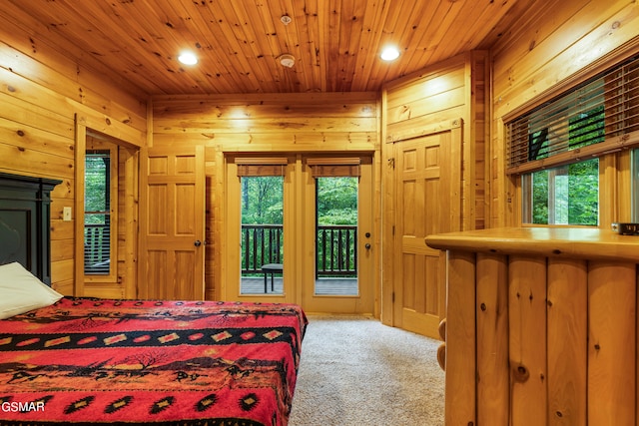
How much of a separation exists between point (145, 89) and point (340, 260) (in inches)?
125

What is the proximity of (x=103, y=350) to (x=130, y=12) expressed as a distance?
92.2 inches

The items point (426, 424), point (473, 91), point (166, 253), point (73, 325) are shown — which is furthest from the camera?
point (166, 253)

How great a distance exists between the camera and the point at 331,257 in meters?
3.69

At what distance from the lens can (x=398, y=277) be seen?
311 centimetres

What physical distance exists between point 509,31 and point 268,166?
2.70 meters

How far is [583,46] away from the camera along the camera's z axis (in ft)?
5.48

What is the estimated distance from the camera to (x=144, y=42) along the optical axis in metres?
2.48

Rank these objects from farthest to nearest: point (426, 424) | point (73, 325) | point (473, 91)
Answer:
point (473, 91)
point (426, 424)
point (73, 325)

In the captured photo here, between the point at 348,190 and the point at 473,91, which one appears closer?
the point at 473,91

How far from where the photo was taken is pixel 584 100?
170 cm

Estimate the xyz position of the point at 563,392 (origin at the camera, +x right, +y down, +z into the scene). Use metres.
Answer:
(0.65, 0.48, 0.75)

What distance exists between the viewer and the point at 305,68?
2922 millimetres

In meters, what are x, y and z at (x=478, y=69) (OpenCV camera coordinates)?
(1.50, -1.36, 2.66)

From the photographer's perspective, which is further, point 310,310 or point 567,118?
point 310,310

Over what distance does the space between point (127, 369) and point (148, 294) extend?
2.68 meters

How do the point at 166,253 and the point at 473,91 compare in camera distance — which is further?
the point at 166,253

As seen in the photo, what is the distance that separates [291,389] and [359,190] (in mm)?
2639

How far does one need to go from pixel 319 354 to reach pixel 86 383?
188 cm

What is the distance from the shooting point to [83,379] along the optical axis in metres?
0.94

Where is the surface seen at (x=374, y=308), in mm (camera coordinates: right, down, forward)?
(667, 1153, 3395)

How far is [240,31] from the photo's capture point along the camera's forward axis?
233 centimetres

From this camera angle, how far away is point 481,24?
7.41ft
